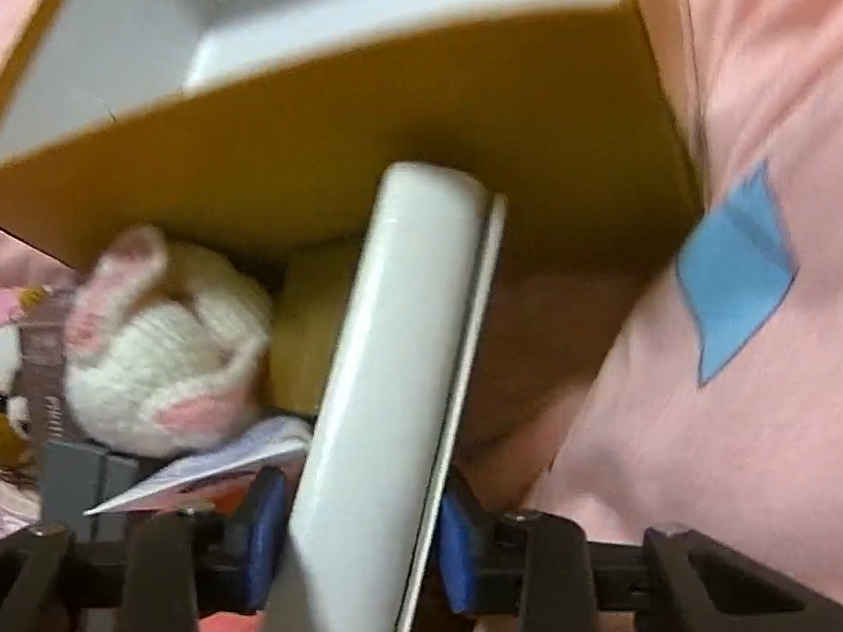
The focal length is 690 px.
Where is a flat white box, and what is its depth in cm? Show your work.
Pixel: (401, 384)
Edges: (323, 405), (455, 436)
Size in pixels = √((455 - 323)² + (436 - 405)²) = 136 px
Actual size ≈ 2.6 cm
Depth = focal length · actual size / size in pixels = 690 · 2.6 / 136 = 13.2 cm
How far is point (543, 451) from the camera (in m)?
0.19
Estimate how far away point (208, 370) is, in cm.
21.3
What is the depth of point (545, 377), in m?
0.20
